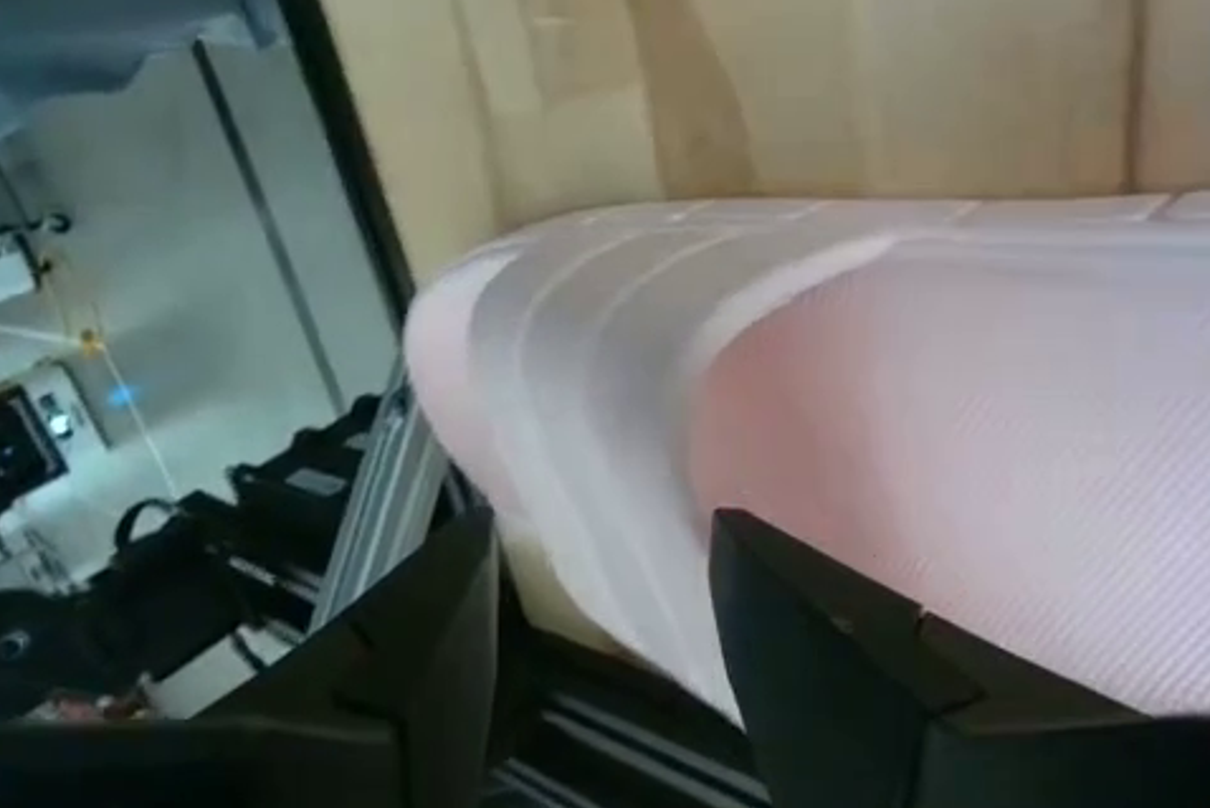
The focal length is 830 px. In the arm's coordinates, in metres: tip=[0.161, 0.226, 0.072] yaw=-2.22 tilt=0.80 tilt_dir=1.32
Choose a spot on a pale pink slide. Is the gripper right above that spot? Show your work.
Pale pink slide: at (1006, 406)
Where the gripper would land: (876, 326)
Gap right in the image: about 0.025 m
Gap up in the image: about -0.006 m
Image right, in the arm's axes = (cos(yaw), sin(yaw)) = (cos(-2.22), sin(-2.22)) = (-0.605, -0.797)
Image up, in the arm's axes = (-sin(yaw), cos(yaw)) = (0.797, -0.605)
Move = gap right * image right + gap up * image up = 0.025 * (-0.605, -0.797) + (-0.006) * (0.797, -0.605) = (-0.020, -0.016) m
New position = tip + move = (0.161, 0.226) + (-0.020, -0.016) = (0.141, 0.210) m
Length of the move = sqrt((-0.020)^2 + (-0.016)^2) = 0.026 m
Lined up (within 0.02 m)? 0.026 >= 0.02, so no
